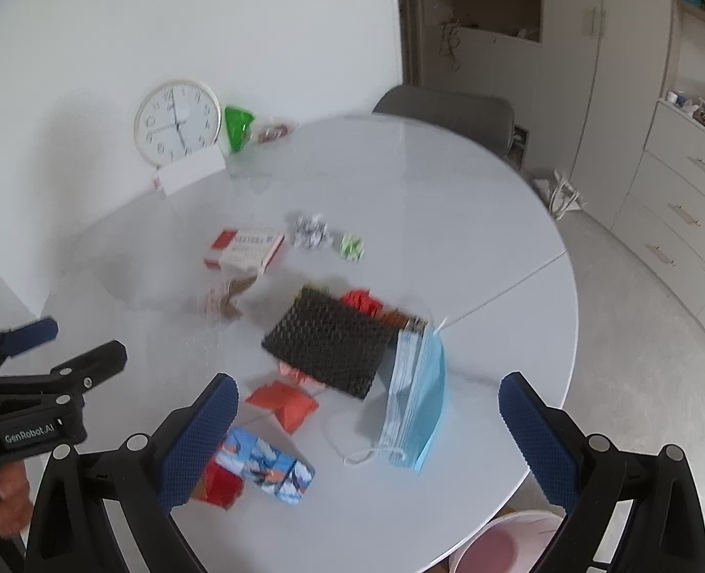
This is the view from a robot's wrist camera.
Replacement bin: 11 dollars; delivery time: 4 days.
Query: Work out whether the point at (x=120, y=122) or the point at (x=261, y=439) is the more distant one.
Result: The point at (x=120, y=122) sits farther back.
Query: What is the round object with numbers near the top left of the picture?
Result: A clock
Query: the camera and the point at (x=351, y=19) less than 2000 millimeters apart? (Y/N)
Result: Y
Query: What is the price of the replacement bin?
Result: 11 dollars
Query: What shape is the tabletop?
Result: Round
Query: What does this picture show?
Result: A white table scattered with crumpled wrappers, paper scraps, a small box and a face mask, with black gripper jaws at the edges of the view and a room with cabinets behind.
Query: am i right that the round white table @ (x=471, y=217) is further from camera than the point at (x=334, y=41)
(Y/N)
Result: N
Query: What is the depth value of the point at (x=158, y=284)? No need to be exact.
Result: 528 millimeters.
